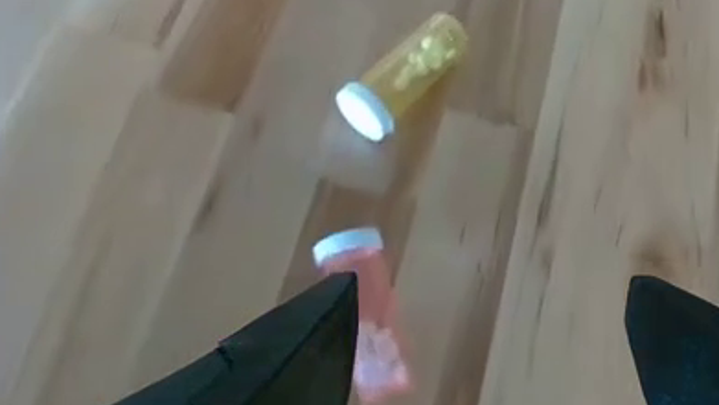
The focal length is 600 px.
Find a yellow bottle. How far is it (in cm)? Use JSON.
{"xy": [376, 100], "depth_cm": 24.8}
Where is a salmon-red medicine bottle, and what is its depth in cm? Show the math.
Location: (346, 251)
Edges: (344, 233), (385, 397)
Apparent size = √((385 - 344)² + (397 - 233)²) = 169 px
Real size ≈ 6.7 cm
Distance = focal length · real size / apparent size = 600 · 6.7 / 169 = 23.8 cm
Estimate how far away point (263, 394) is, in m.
0.06
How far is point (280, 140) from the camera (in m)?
0.26
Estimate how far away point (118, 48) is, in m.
0.27
